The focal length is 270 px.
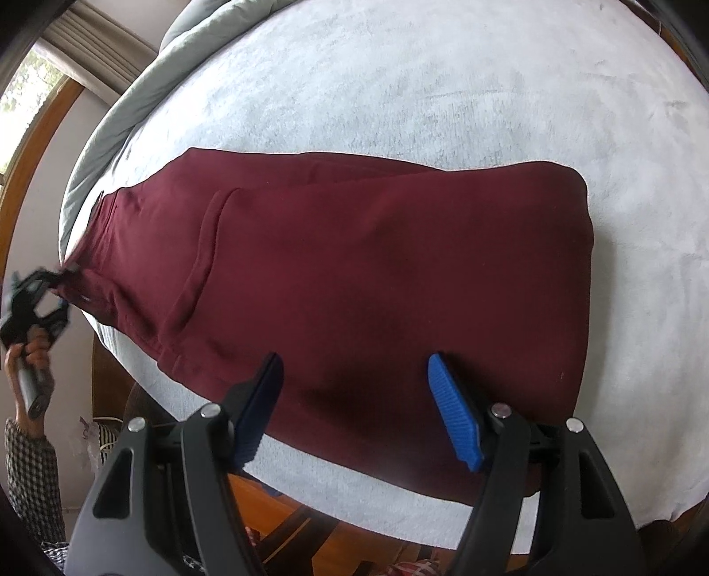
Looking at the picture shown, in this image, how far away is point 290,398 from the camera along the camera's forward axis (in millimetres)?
146

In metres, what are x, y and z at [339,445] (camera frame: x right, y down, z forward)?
(-0.009, 0.087, 0.138)

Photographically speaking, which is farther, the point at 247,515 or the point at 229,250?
the point at 247,515

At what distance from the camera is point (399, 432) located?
0.128 m

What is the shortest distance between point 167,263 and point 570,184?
1.035 feet

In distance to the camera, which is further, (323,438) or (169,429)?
(323,438)

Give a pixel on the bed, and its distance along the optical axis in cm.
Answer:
(442, 89), 17.5 cm

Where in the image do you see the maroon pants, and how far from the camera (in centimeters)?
(354, 266), 14.5 centimeters

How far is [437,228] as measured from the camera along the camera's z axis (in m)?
0.134

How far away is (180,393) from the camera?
20.6cm

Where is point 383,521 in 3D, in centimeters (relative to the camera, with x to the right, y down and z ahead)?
(1.9, 15.0, 13.2)

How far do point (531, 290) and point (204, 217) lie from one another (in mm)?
231

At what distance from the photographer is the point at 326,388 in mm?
141

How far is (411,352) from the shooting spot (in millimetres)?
131

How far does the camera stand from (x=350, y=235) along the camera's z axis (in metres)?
0.149

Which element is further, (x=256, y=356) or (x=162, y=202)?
(x=162, y=202)

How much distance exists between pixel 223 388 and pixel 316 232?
0.402ft

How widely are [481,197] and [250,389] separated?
5.62 inches

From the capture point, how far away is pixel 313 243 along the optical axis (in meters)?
0.156
